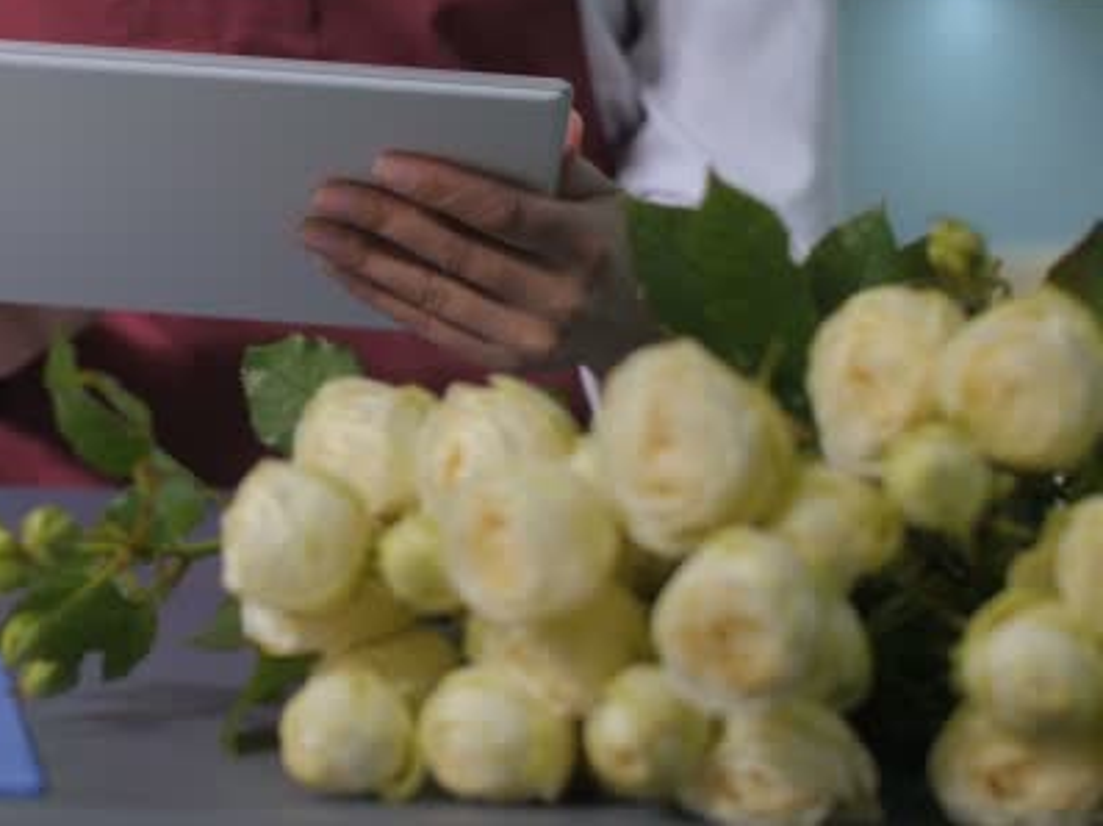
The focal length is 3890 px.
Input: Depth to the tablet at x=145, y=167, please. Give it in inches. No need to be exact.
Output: Estimated at 53 inches.
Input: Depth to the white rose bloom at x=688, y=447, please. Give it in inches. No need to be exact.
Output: Estimated at 38 inches.
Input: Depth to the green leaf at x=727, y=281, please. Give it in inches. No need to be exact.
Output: Estimated at 42 inches.
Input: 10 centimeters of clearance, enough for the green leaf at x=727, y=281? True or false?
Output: true
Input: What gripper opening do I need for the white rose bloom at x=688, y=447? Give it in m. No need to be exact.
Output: I'd say 0.05 meters.
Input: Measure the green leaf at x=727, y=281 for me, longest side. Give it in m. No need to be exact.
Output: My estimate is 0.07 meters.
